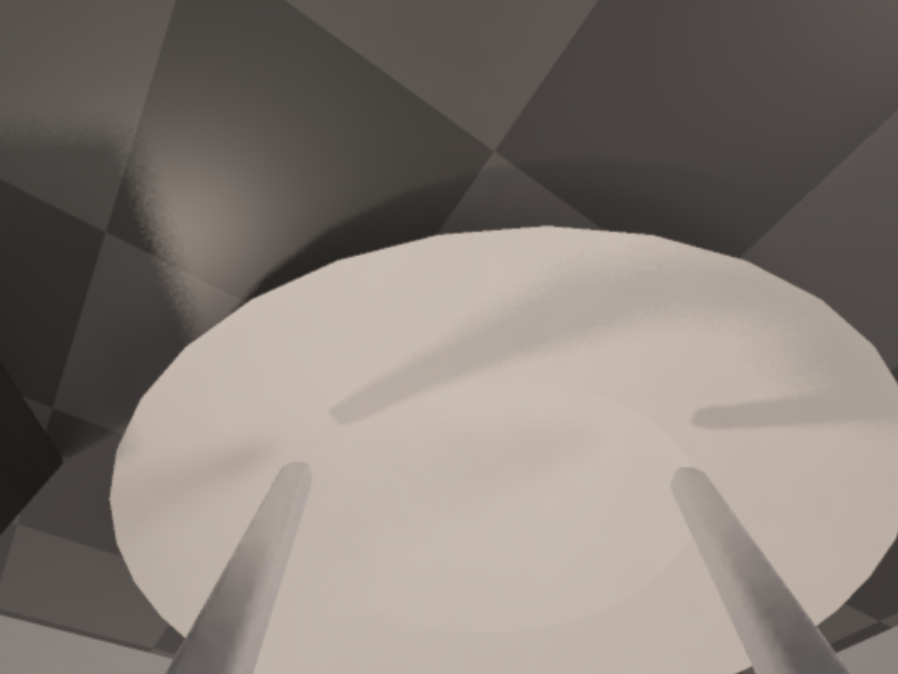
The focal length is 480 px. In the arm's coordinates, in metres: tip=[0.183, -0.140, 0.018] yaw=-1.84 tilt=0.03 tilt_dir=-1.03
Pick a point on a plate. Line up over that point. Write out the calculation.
Plate: at (515, 466)
Where the gripper would land: (486, 423)
Error right in the image: about 0.010 m
Error up in the image: about -0.016 m
Image right, in the arm's axes = (cos(yaw), sin(yaw)) = (cos(-1.84), sin(-1.84)) = (-0.266, -0.964)
Image up, in the arm's axes = (-sin(yaw), cos(yaw)) = (0.964, -0.266)
Move = error right * image right + error up * image up = 0.010 * (-0.266, -0.964) + (-0.016) * (0.964, -0.266) = (-0.018, -0.005) m
New position = tip + move = (0.183, -0.140) + (-0.018, -0.005) = (0.165, -0.145) m
Distance to move = sqrt((-0.018)^2 + (-0.005)^2) = 0.019 m
Lined up already (within 0.02 m)? 0.019 < 0.02, so yes
